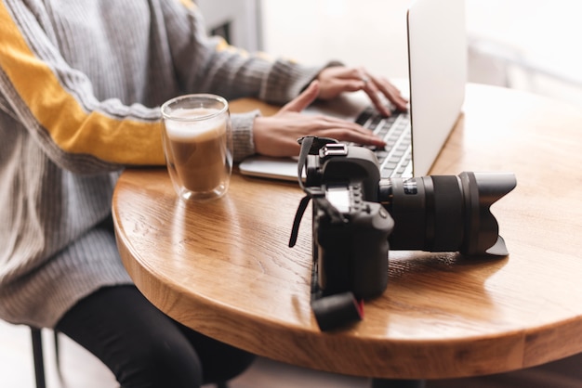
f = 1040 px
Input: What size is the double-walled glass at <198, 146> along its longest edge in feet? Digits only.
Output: 0.4
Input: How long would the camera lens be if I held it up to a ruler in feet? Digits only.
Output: 0.5
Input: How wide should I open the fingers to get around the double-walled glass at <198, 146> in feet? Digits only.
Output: 0.3
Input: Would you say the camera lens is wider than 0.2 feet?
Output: yes
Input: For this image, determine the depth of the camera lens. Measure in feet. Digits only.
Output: 3.8
